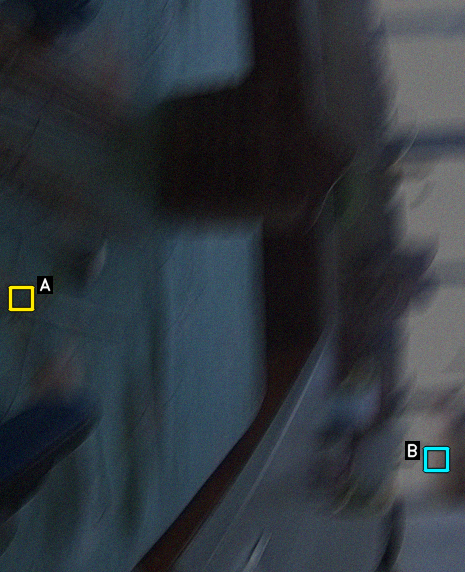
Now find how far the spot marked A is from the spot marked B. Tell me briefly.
Estimated: 70.7 in.
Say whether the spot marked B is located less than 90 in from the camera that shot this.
Yep
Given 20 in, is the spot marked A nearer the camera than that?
Yep
